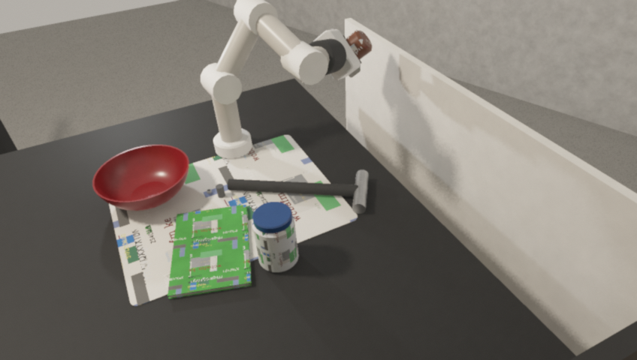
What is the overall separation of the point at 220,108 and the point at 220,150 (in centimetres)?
10.6

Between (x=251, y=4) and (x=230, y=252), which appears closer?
(x=230, y=252)

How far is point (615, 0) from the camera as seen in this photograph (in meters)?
2.351

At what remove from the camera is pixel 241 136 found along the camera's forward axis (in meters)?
1.094

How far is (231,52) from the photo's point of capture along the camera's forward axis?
0.971 meters

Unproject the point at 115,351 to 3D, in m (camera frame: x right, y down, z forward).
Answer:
(-0.313, 0.264, 0.713)

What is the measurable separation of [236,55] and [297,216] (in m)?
0.362

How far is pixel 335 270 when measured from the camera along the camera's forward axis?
2.676ft

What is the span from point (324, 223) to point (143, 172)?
44.0cm

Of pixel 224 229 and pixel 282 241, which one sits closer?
pixel 282 241

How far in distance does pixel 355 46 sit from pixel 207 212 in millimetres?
533

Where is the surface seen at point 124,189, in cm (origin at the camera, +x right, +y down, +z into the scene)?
(-42.2, 2.0, 100.6)

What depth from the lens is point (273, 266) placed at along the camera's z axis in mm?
800

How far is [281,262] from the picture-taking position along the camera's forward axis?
0.795m

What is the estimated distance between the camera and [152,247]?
2.881 feet

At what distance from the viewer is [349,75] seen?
1.117 metres

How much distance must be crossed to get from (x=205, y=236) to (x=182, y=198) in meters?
0.146

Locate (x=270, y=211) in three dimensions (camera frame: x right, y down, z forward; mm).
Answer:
(-81, 52, 776)

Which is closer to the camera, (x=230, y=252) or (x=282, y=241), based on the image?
(x=282, y=241)

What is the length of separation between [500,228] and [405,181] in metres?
0.378

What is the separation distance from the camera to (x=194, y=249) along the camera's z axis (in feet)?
2.813
